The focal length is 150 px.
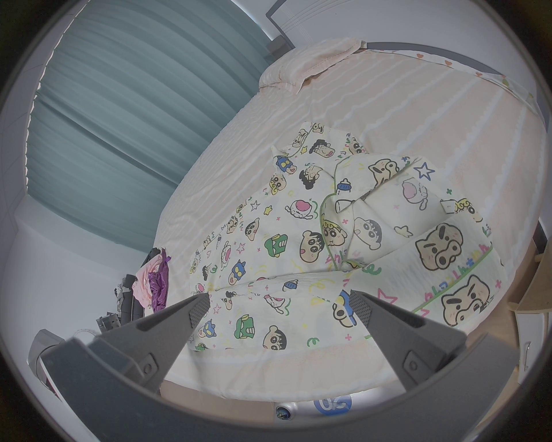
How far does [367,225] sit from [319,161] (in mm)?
151

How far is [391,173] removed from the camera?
0.515ft

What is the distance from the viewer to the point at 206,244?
16.25 inches

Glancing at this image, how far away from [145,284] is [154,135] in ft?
4.441

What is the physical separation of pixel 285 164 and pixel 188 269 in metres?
0.449

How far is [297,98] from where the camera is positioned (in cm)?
45.2

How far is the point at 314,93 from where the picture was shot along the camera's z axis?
39.4cm

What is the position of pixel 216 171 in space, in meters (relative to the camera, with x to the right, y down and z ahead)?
(-0.269, -0.228, 0.633)

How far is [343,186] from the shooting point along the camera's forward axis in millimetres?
189

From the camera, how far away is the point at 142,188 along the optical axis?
53.82 inches

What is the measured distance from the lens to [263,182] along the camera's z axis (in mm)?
358

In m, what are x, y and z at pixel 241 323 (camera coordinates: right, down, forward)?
(-0.059, 0.176, 0.223)

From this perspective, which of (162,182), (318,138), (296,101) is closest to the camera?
(318,138)

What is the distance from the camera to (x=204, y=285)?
35.4cm

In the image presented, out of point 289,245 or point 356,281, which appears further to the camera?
point 289,245

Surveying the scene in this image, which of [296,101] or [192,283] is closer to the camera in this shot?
[192,283]

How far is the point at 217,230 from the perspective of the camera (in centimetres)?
40.2

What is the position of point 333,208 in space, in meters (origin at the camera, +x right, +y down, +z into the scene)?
(0.082, -0.018, 0.201)

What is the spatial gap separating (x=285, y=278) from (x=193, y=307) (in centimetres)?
14.0

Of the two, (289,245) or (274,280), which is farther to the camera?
(289,245)

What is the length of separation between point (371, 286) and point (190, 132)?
1.703 meters

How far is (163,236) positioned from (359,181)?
1.178m

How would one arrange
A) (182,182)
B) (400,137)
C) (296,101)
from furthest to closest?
(182,182) → (296,101) → (400,137)
